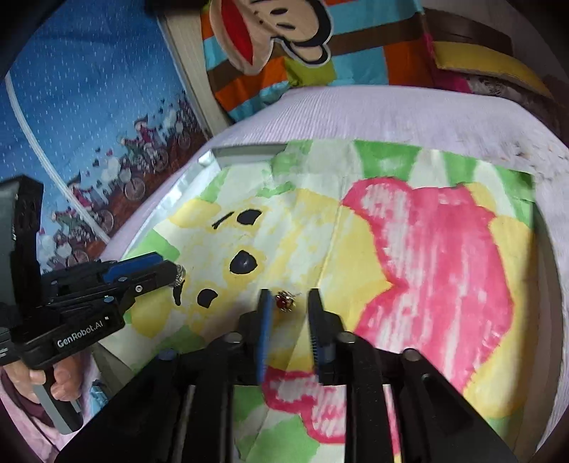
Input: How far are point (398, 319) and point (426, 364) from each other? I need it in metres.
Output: My estimate is 0.059 m.
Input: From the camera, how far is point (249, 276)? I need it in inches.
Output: Roughly 6.1 in from the viewpoint.
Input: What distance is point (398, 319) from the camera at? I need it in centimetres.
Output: Approximately 11.2 cm.
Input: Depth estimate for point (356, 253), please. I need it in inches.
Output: The camera is 5.7 in from point (356, 253).
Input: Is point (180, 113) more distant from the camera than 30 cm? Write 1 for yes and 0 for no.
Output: 1
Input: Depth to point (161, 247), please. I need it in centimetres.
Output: Somewhere near 19.0 cm.
